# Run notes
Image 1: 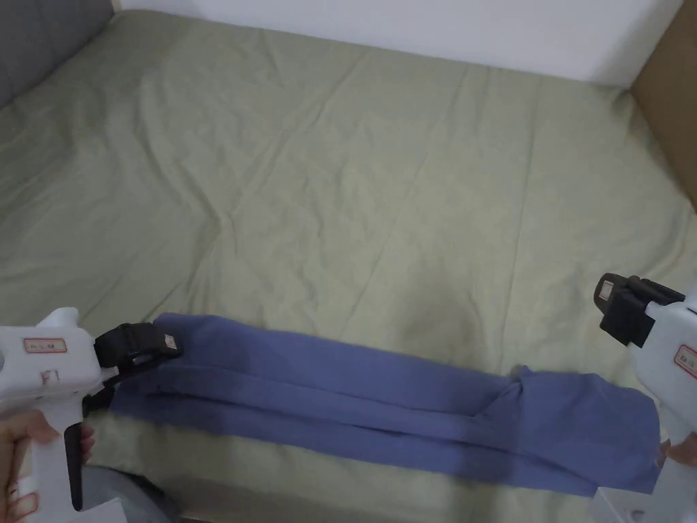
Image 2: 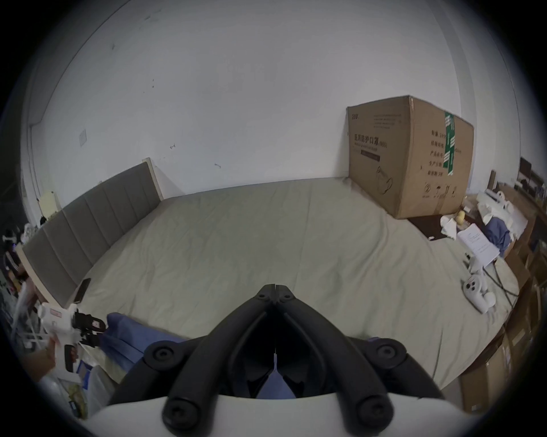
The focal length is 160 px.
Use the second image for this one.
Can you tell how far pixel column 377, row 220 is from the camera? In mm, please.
about 555 millimeters
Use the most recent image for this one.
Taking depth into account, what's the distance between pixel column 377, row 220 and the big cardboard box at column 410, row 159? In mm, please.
about 274 millimeters
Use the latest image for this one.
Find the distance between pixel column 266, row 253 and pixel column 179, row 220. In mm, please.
about 561 millimeters
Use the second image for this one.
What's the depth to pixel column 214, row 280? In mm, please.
about 409 millimeters
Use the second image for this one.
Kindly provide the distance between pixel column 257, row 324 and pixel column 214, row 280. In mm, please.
about 390 millimeters
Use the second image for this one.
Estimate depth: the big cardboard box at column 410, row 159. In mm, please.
about 423 millimeters
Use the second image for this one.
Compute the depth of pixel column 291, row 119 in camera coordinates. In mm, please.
about 909 millimeters
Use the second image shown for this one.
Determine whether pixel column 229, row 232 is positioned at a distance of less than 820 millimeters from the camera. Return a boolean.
true
